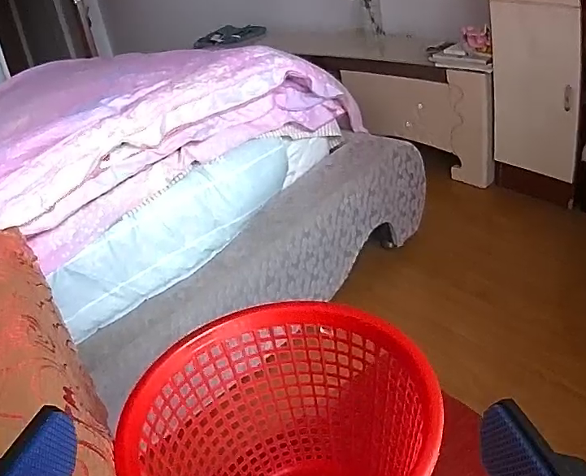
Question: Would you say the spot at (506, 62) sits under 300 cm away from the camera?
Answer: yes

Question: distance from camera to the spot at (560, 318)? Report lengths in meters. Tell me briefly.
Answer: Measured from the camera, the spot at (560, 318) is 1.000 m away.

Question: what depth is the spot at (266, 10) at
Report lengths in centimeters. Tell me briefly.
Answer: In camera coordinates, the spot at (266, 10) has a depth of 245.8 cm.

